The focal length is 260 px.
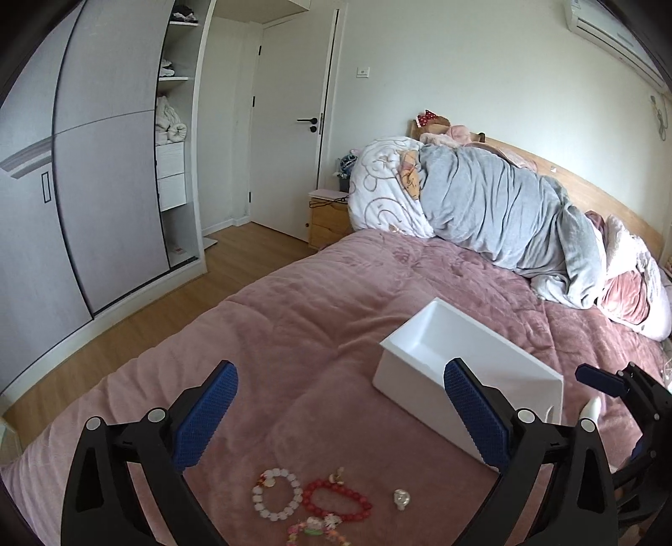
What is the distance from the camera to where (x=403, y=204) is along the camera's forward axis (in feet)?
2.824

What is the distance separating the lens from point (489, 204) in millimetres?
783

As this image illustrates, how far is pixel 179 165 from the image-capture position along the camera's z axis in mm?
1182

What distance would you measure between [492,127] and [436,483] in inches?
63.47

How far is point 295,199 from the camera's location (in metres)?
2.033

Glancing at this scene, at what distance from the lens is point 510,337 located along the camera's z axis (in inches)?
20.77

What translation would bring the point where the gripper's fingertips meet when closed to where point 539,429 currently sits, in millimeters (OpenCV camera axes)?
(64, 10, -76)

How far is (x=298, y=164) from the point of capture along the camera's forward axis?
1851 millimetres

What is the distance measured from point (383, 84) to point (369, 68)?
171mm

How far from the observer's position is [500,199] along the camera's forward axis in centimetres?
76.9

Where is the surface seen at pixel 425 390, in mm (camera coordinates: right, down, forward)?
(112, 130, 304)

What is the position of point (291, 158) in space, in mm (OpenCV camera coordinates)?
(-378, -1055, 1854)

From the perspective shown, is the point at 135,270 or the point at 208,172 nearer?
the point at 135,270

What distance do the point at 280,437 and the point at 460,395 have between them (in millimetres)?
271

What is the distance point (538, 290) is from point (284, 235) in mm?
1983

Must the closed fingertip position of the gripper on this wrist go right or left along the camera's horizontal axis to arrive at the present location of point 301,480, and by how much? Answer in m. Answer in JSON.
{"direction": "left", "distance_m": 0.043}

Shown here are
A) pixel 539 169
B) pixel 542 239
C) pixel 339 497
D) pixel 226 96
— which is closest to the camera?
pixel 339 497

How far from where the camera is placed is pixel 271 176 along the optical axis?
2058 mm

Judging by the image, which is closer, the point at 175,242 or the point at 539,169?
the point at 539,169

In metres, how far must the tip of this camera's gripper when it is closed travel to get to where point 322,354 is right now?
0.279

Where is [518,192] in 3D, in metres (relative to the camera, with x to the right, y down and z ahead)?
(0.671, -0.366, 0.743)

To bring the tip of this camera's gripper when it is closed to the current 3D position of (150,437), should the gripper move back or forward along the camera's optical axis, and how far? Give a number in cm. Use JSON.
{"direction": "back", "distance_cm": 7.9}

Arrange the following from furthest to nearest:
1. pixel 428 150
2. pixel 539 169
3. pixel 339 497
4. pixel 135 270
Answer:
pixel 135 270, pixel 539 169, pixel 428 150, pixel 339 497

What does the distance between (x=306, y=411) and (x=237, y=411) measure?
0.093 meters

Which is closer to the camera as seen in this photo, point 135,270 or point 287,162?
point 135,270

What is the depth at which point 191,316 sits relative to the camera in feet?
4.085

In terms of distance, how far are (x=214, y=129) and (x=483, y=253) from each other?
2170 mm
